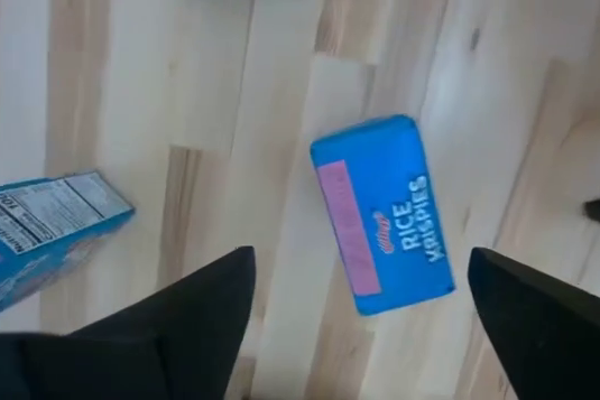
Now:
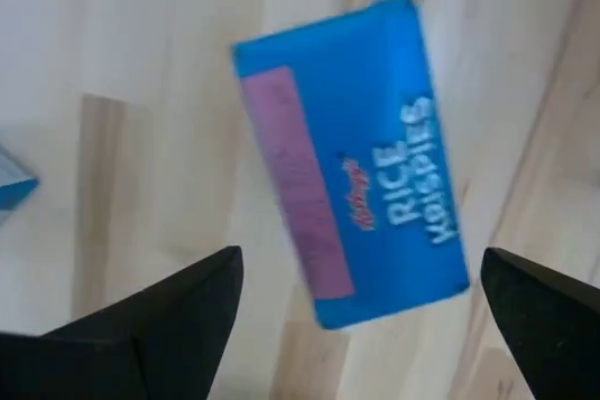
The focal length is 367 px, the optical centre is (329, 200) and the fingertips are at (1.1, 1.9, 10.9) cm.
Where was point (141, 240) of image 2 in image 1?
[210, 253]
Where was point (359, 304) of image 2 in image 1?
[384, 298]
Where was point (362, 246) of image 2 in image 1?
[386, 263]
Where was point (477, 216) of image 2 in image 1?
[477, 235]
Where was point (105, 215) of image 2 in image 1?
[183, 235]
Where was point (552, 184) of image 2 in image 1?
[538, 212]
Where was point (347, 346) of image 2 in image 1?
[371, 342]
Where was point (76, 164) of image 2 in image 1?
[164, 196]
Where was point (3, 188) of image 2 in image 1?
[116, 216]
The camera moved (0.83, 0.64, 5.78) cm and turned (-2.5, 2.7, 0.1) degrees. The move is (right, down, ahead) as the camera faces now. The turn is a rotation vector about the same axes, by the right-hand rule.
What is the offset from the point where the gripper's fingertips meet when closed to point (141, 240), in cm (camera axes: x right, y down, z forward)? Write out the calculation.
Match in image 1: (210, 253)
Lens distortion: small
Corrected for the turn = (210, 253) rotated by (2.5, -2.7, -0.1) degrees = (191, 238)
Parallax in x = 191 - 141 = 50 px
Pixels from centre = 191 - 329 = -138 px
Depth = (focal length × move right - pixels from centre × move ahead) / parallax = (367 × 0.83 - (-138) × 5.78) / 50 = (304.61 - (-797.64)) / 50 = 1102.25 / 50 = 22.0 cm
Right of the camera = (x - centre x) × depth / focal length = (141 - 329) × 22.0 / 367 = -11.3 cm
Down from the camera = (y - centre y) × depth / focal length = (240 - 200) × 22.0 / 367 = 2.4 cm
Offset = (right, down, depth) - fingertips = (-11.3, 2.4, 22.0) - (1.1, 1.9, 10.9) = (-12.4, 0.5, 11.1) cm
Is that point where the fingertips would close? no
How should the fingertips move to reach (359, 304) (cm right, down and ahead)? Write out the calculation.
Match in image 1: (384, 298)
Lens distortion: small
Corrected for the turn = (384, 298) rotated by (2.5, -2.7, -0.1) degrees = (366, 280)
Parallax in y = 280 - 304 = -24 px
Pixels from centre = 280 - 200 = 80 px
Depth = (focal length × move down - pixels from centre × move ahead) / parallax = (367 × 0.64 - 80 × 5.78) / (-24) = (234.88 - 462.4) / (-24) = -227.52 / (-24) = 9.5 cm
Right of the camera = (x - centre x) × depth / focal length = (359 - 329) × 9.5 / 367 = 0.8 cm
Down from the camera = (y - centre y) × depth / focal length = (304 - 200) × 9.5 / 367 = 2.7 cm
Offset = (right, down, depth) - fingertips = (0.8, 2.7, 9.5) - (1.1, 1.9, 10.9) = (-0.3, 0.8, -1.4) cm
Is that point where the fingertips would close? yes
